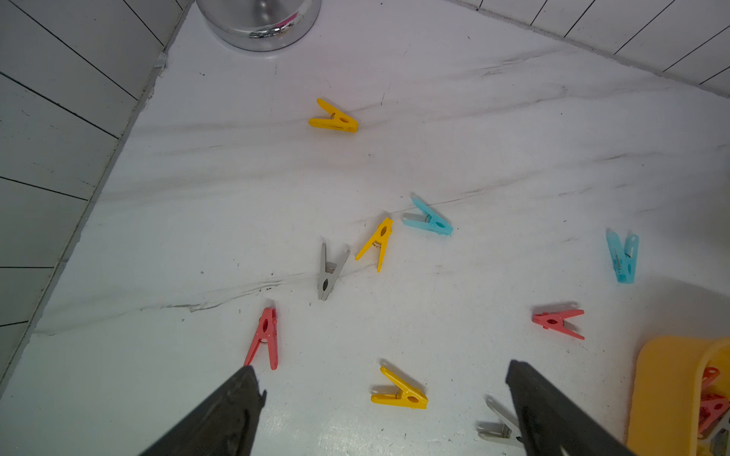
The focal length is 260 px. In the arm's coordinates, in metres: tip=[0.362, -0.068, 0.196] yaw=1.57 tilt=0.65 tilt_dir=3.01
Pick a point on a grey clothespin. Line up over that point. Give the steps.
Grey clothespin: pixel (330, 269)
Where the gripper would land: (358, 309)
Error right in the picture: about -0.030 m
Error up in the picture: about 0.039 m
Picture right, in the arm's axes = (cos(yaw), sin(yaw)) = (cos(1.57), sin(1.57)) = (0.001, 1.000)
Picture up, in the arm's axes = (-sin(yaw), cos(yaw)) = (-1.000, 0.001)
Move = error right * picture right + error up * picture up = -0.030 * (0.001, 1.000) + 0.039 * (-1.000, 0.001) = (-0.039, -0.030) m
New position = tip + move = (0.362, -0.068) + (-0.039, -0.030) = (0.323, -0.098) m
Distance to move = sqrt((-0.039)^2 + (-0.030)^2) = 0.049 m
Lined up to begin with (within 0.02 m)? 0.049 >= 0.02, so no
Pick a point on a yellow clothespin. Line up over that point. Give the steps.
Yellow clothespin: pixel (340, 121)
Where the gripper would land: (358, 309)
Error right in the picture: about -0.022 m
Error up in the picture: about 0.199 m
Picture right, in the arm's axes = (cos(yaw), sin(yaw)) = (cos(1.57), sin(1.57)) = (0.001, 1.000)
Picture up, in the arm's axes = (-sin(yaw), cos(yaw)) = (-1.000, 0.001)
Move = error right * picture right + error up * picture up = -0.022 * (0.001, 1.000) + 0.199 * (-1.000, 0.001) = (-0.199, -0.022) m
New position = tip + move = (0.362, -0.068) + (-0.199, -0.022) = (0.163, -0.090) m
Distance to move = sqrt((-0.199)^2 + (-0.022)^2) = 0.200 m
Lined up to begin with (within 0.02 m)? 0.200 >= 0.02, so no
